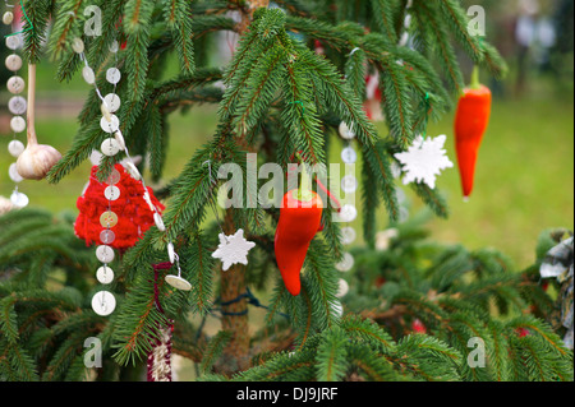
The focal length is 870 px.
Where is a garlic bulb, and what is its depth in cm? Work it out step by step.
Pixel: (33, 149)
Endpoints: (31, 64), (37, 179)
Size in the image = √((37 − 31)² + (179 − 64)²) = 115 px
True size ≈ 10.7 cm
Distance = focal length × true size ÷ size in the image = 870 × 10.7 ÷ 115 = 80.9 cm
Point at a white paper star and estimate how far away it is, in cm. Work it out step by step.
Pixel: (424, 160)
Endpoints: (404, 180), (446, 138)
Size in the image = √((446 − 404)² + (180 − 138)²) = 59 px
True size ≈ 6.1 cm
Distance = focal length × true size ÷ size in the image = 870 × 6.1 ÷ 59 = 89.9 cm
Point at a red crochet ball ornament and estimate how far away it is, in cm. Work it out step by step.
Pixel: (120, 207)
Endpoints: (76, 221), (159, 202)
Size in the image = √((159 − 76)² + (221 − 202)²) = 85 px
True size ≈ 8.3 cm
Distance = focal length × true size ÷ size in the image = 870 × 8.3 ÷ 85 = 85.0 cm
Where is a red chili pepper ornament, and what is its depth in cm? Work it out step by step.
Pixel: (470, 129)
Endpoints: (464, 199), (478, 68)
Size in the image = √((478 − 464)² + (199 − 68)²) = 132 px
True size ≈ 14.0 cm
Distance = focal length × true size ÷ size in the image = 870 × 14.0 ÷ 132 = 92.3 cm
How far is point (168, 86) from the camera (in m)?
0.853
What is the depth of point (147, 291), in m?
0.803
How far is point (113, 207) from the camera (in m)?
0.839
